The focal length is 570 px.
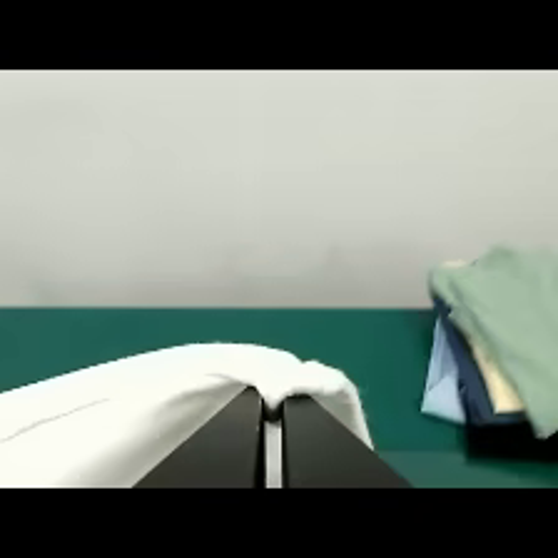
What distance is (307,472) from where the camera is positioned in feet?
0.367

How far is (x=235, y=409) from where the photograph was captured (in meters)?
0.141

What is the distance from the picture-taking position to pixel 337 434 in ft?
0.408

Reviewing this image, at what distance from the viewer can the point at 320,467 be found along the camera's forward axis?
0.365 feet

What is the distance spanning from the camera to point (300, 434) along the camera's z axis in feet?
0.424

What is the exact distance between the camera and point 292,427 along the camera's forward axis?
135 millimetres

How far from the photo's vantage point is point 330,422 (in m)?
0.131

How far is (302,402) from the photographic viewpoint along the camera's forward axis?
0.144 meters
